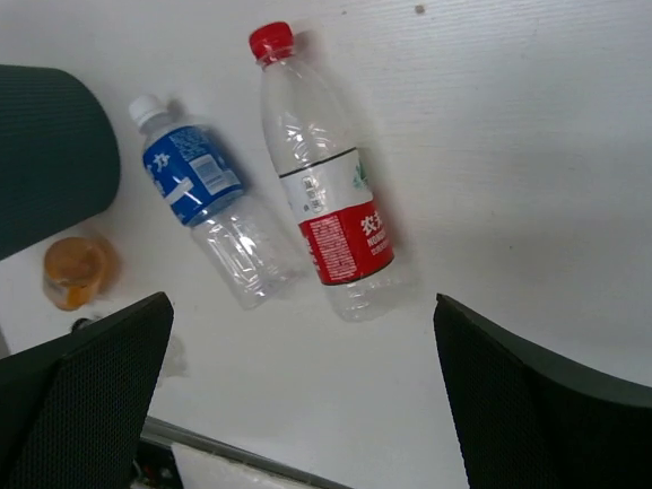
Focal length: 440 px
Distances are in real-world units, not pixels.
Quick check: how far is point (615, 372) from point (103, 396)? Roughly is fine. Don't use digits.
Thirty-six centimetres.
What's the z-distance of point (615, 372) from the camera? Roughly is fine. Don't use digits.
Thirty-three centimetres.
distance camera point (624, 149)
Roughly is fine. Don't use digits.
Twenty-eight centimetres.
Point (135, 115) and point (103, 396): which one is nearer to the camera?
Point (103, 396).
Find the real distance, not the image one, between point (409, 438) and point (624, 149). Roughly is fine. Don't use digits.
Thirty-two centimetres.
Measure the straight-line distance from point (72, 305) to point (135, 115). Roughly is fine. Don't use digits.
Twenty-six centimetres.
